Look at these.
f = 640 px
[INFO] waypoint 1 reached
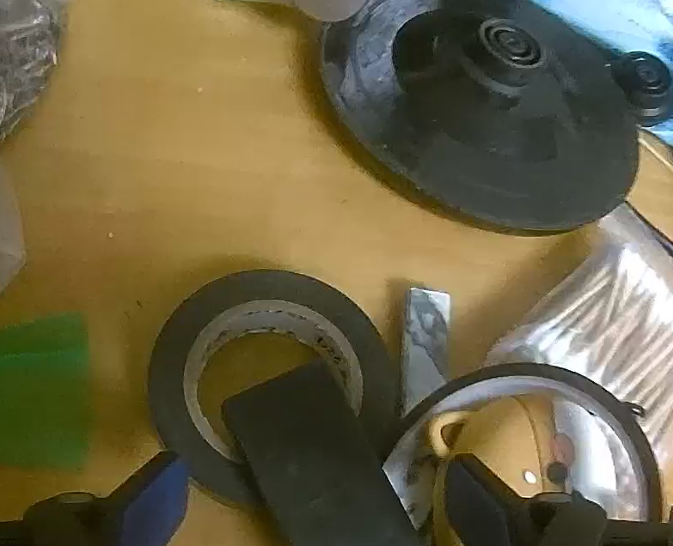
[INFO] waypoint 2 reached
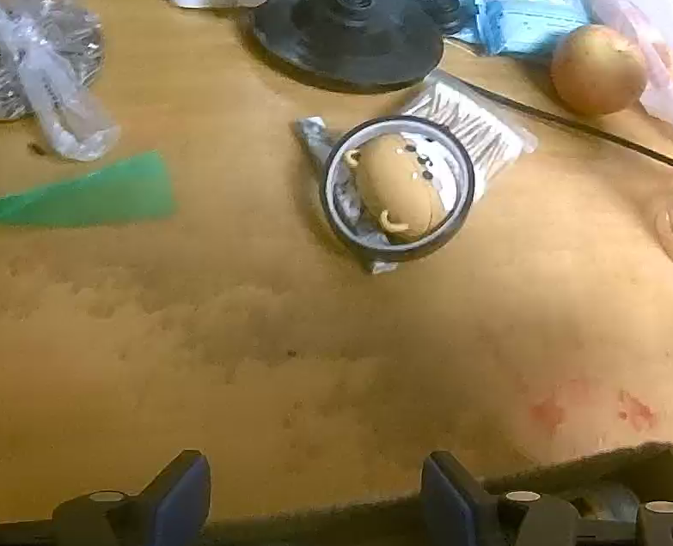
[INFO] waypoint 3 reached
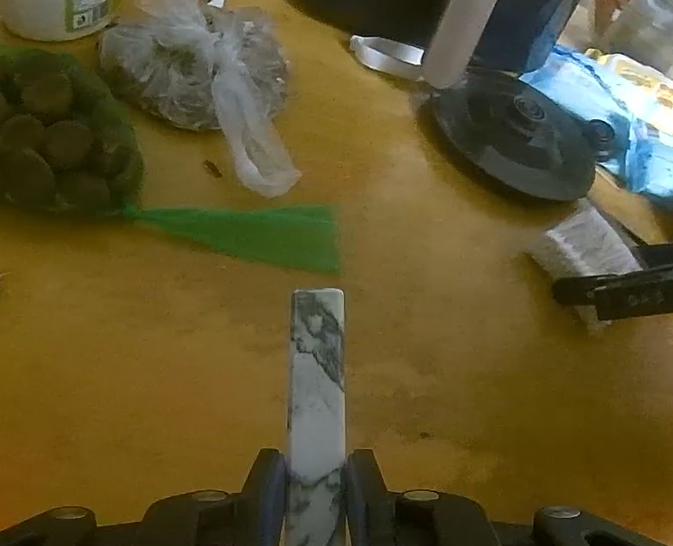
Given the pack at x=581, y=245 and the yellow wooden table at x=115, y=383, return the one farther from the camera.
pack
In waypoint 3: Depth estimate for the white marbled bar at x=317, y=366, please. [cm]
13.9
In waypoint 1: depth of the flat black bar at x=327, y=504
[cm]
15.0
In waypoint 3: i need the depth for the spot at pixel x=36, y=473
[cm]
24.6
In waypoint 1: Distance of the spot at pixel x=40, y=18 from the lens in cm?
21.4
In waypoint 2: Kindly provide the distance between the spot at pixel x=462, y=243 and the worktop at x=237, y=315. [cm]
13.2
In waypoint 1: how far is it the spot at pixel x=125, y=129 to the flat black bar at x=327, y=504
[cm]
13.6
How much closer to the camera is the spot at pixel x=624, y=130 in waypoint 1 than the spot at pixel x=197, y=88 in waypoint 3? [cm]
12.8
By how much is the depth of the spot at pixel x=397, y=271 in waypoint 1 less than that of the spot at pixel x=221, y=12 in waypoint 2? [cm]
23.2
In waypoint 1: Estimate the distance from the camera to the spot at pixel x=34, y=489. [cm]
16.4
